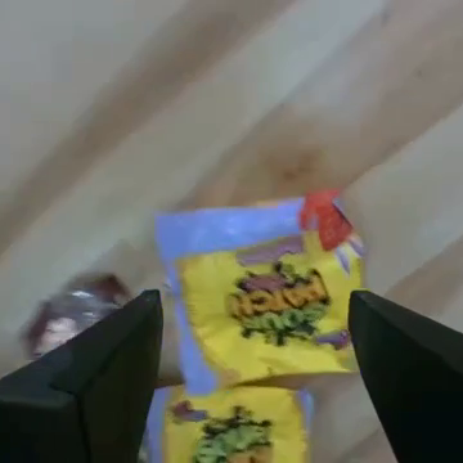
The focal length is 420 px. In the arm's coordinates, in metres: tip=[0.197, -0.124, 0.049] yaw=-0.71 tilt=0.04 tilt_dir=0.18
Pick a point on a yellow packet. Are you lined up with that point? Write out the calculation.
Yellow packet: at (269, 302)
Going straight down, the gripper lands at: (243, 243)
Gap right in the picture ~ 0.010 m
Gap up in the picture ~ -0.024 m
Picture right, in the arm's axes = (cos(yaw), sin(yaw)) = (cos(-0.71), sin(-0.71)) = (0.758, -0.652)
Picture up, in the arm's axes = (-sin(yaw), cos(yaw)) = (0.652, 0.758)
Move = gap right * picture right + gap up * picture up = 0.010 * (0.758, -0.652) + (-0.024) * (0.652, 0.758) = (-0.008, -0.025) m
New position = tip + move = (0.197, -0.124) + (-0.008, -0.025) = (0.189, -0.149) m
Distance to move = sqrt((-0.008)**2 + (-0.025)**2) = 0.026 m
Lined up (within 0.02 m)? 0.026 >= 0.02, so no
